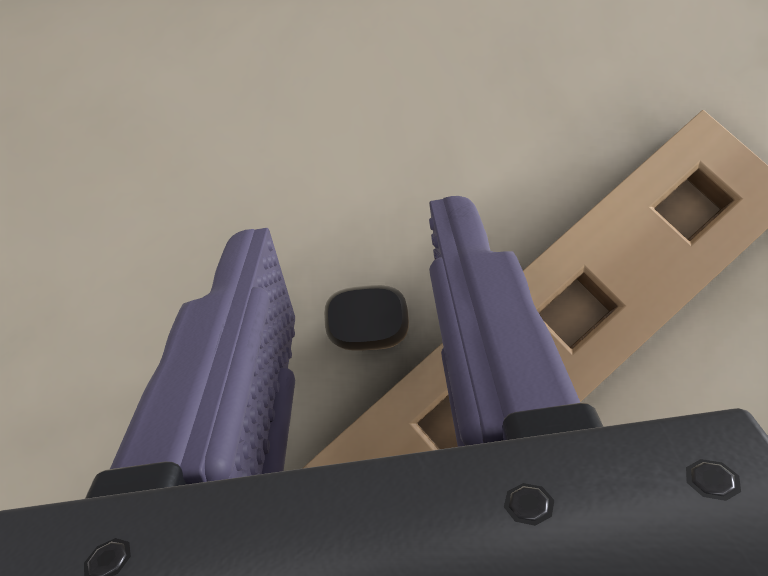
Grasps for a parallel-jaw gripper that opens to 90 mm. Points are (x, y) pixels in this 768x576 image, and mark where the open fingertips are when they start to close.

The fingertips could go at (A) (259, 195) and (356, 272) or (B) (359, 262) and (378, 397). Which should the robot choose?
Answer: B

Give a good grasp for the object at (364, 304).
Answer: [[373, 266], [375, 389]]

